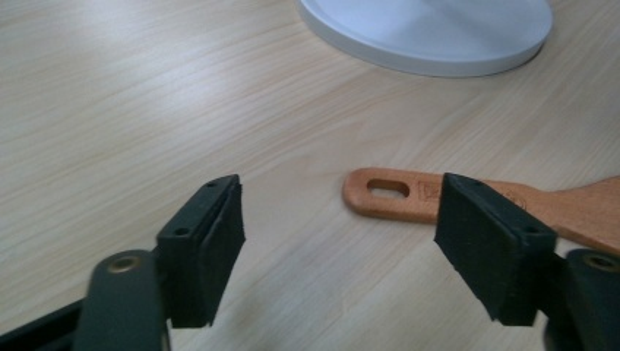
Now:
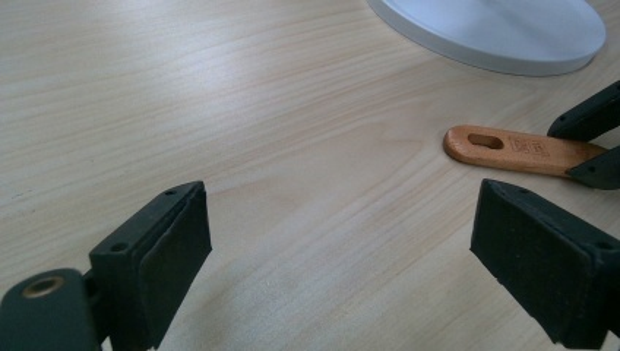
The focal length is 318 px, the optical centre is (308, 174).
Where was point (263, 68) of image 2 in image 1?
[180, 107]
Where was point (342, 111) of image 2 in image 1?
[264, 148]
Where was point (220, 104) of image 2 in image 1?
[128, 158]
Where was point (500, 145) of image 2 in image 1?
moved
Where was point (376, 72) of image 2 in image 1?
[304, 95]
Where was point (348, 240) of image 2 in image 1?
[260, 305]
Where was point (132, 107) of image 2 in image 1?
[29, 175]
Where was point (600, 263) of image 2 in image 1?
on the gripper
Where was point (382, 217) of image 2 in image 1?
[300, 270]
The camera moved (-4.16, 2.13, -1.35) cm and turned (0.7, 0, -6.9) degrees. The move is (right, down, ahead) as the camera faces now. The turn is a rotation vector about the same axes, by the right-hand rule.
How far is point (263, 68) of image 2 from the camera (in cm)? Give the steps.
In image 1: (180, 107)
Lens distortion: small
With the camera's turn undone = (180, 107) rotated by (-0.7, 0, 6.9) degrees = (189, 96)
Disparity in x = 189 - 263 = -74 px
Pixels from centre = 189 - 308 = -119 px
Depth = (focal length × move right - pixels from centre × move ahead) / disparity = (318 × (-4.16) - (-119) × (-1.35)) / (-74) = (-1322.88 - 160.65) / (-74) = -1483.53 / (-74) = 20.0 cm
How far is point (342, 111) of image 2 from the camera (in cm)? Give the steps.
In image 1: (264, 148)
Lens distortion: small
With the camera's turn undone = (264, 148) rotated by (-0.7, 0, 6.9) degrees = (267, 147)
Disparity in x = 267 - 342 = -75 px
Pixels from centre = 267 - 308 = -41 px
Depth = (focal length × move right - pixels from centre × move ahead) / disparity = (318 × (-4.16) - (-41) × (-1.35)) / (-75) = (-1322.88 - 55.35) / (-75) = -1378.23 / (-75) = 18.4 cm
